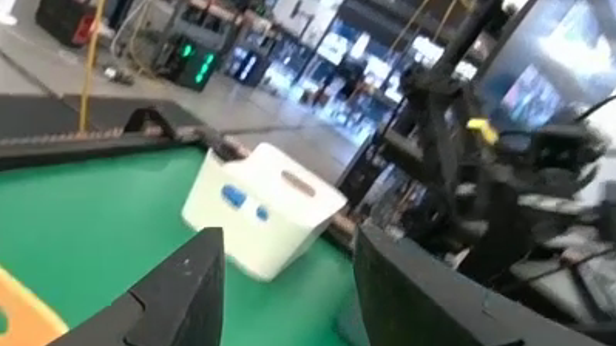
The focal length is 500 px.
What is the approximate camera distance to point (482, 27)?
126.7 centimetres

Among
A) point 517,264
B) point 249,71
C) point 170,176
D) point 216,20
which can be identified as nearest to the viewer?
point 170,176

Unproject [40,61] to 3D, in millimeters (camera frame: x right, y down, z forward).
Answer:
(-1786, -752, 3124)

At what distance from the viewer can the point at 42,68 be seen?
3007 millimetres

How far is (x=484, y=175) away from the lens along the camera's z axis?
56.2 cm

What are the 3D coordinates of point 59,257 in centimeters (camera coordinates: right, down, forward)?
(-18.8, 6.4, 35.6)

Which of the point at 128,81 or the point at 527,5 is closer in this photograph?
the point at 527,5

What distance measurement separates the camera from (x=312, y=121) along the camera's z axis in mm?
5240

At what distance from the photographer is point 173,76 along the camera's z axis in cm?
452.6

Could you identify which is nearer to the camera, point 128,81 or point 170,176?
point 170,176

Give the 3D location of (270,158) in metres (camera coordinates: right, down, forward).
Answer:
(-0.052, -0.020, 0.680)

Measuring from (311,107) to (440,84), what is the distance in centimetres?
450.0

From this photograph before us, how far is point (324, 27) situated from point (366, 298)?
5.22 meters

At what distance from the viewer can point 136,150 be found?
1.993 feet

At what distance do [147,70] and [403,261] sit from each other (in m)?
4.66

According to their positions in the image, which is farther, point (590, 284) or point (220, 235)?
point (590, 284)

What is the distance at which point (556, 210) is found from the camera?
0.54 meters

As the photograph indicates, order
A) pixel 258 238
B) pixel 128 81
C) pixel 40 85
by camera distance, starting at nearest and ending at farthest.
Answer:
1. pixel 258 238
2. pixel 40 85
3. pixel 128 81

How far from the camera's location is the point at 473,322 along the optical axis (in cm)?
6.8

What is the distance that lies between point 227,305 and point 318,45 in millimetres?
4891

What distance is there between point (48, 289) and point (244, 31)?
498.6 cm

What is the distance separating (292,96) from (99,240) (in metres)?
4.91

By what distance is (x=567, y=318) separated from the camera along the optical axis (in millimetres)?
989
